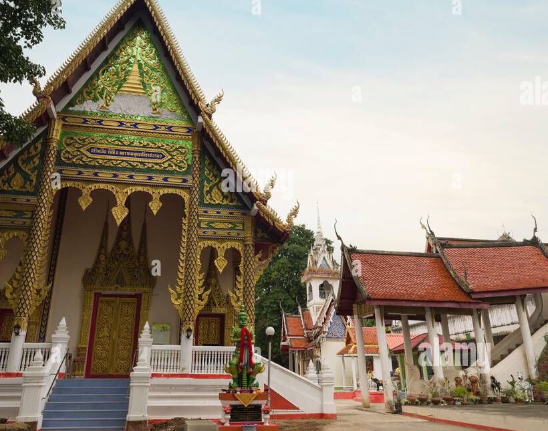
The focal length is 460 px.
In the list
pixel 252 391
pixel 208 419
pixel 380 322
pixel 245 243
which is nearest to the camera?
pixel 252 391

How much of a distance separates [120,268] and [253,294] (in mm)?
4587

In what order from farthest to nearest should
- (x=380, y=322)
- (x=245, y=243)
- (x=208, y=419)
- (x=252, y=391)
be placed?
(x=380, y=322) → (x=245, y=243) → (x=208, y=419) → (x=252, y=391)

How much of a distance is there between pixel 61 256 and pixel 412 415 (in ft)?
36.5

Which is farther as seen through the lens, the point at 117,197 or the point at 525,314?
the point at 525,314

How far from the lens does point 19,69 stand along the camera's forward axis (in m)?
8.05

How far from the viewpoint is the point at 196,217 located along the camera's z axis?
1191 centimetres

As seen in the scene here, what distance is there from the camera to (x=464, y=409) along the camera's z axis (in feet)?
35.9

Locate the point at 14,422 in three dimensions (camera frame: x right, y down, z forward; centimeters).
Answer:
(-458, 364, 788)

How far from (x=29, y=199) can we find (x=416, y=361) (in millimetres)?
21096

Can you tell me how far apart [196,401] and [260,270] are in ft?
13.6

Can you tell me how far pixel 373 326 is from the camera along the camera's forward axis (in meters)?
33.5

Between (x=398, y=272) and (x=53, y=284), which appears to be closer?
(x=53, y=284)

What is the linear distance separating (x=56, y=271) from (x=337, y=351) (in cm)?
2035

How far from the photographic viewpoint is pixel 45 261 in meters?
12.6

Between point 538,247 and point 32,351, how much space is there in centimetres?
1730

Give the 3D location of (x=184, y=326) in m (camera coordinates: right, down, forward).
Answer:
(-2.22, 2.71, 11.11)

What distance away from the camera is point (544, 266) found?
54.4 ft

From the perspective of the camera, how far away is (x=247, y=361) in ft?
27.3

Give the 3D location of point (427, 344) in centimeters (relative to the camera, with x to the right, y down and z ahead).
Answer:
(785, 662, 2384)

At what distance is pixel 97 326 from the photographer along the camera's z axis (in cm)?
1327

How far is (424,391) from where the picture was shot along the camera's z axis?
1433 centimetres

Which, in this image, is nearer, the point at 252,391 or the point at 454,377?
the point at 252,391
